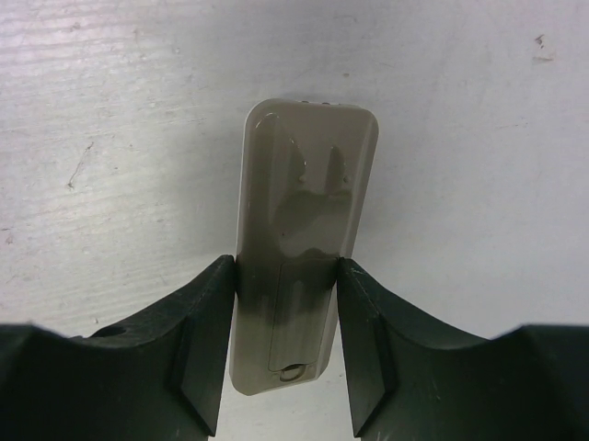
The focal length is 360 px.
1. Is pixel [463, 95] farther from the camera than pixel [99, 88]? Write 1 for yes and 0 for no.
1
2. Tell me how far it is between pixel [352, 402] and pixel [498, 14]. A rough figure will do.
6 inches
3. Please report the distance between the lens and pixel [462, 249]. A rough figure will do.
8 inches
